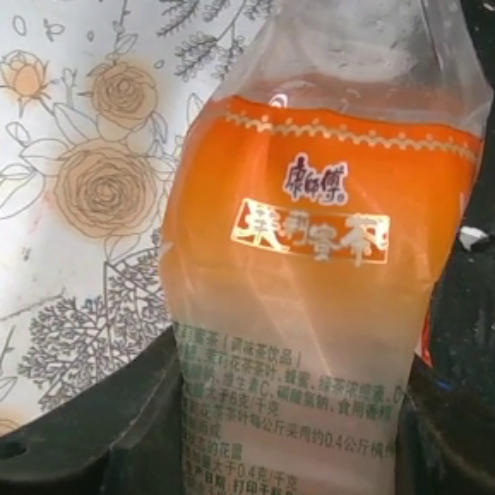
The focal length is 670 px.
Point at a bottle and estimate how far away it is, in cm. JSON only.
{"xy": [329, 163], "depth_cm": 9.8}
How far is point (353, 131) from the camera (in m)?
0.099
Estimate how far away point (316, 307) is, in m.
0.096
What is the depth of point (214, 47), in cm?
29.1
